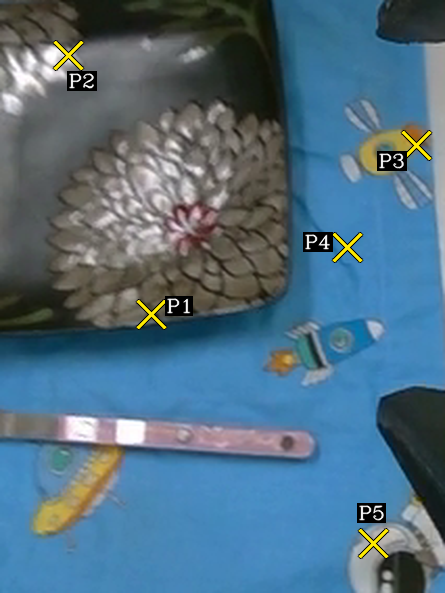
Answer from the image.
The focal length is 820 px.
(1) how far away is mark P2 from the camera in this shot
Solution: 0.443 meters.
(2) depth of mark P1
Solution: 0.382 meters.
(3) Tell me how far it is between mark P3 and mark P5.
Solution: 0.191 meters.
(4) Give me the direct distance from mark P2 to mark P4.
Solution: 0.187 meters.
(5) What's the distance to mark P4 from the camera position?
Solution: 0.396 meters.
